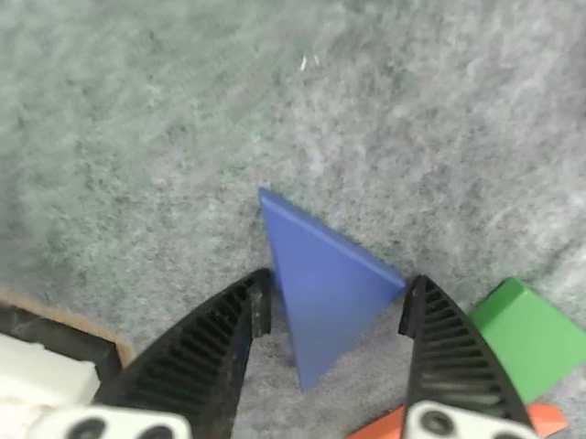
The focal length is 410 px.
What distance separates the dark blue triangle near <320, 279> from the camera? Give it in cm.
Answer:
10.9 centimeters
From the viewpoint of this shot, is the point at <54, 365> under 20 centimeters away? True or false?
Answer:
true
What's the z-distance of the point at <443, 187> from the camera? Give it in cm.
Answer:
10.8 centimeters
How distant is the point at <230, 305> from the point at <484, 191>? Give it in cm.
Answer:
7.2 centimeters
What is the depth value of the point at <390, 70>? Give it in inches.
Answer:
3.7 inches
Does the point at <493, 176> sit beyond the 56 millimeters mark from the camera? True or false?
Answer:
true
